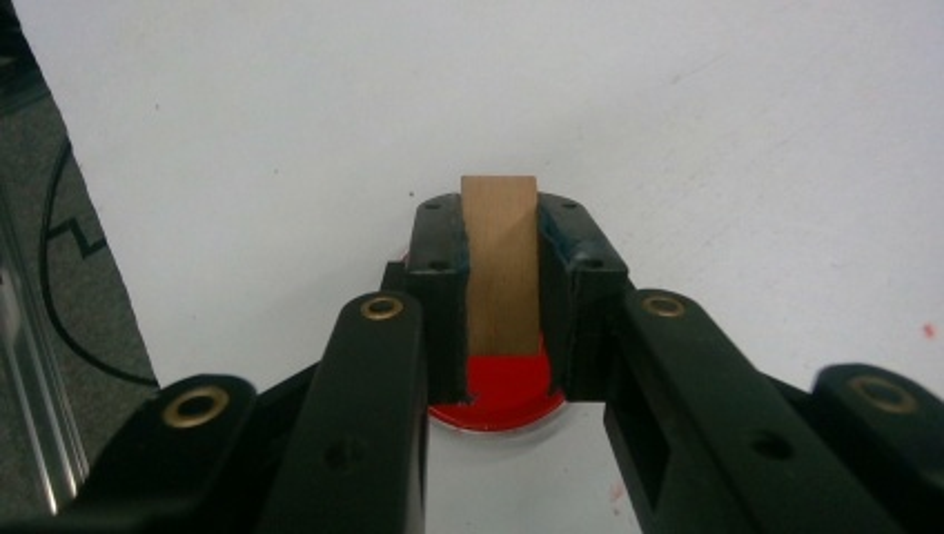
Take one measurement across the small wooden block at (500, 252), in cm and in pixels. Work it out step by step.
Real size ~ 3.8 cm
Edges: (498, 177), (504, 355)
Size in pixels = sqrt((504 - 498)**2 + (355 - 177)**2) = 178 px
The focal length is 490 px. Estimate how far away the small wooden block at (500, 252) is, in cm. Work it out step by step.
Distance = focal length * real size / size in pixels = 490 * 3.8 / 178 = 10.5 cm
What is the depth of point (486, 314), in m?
0.102
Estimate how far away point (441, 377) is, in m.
0.085
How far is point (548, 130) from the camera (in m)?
0.202
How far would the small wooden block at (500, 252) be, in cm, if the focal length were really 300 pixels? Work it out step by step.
Distance = focal length * real size / size in pixels = 300 * 3.8 / 178 = 6.4 cm
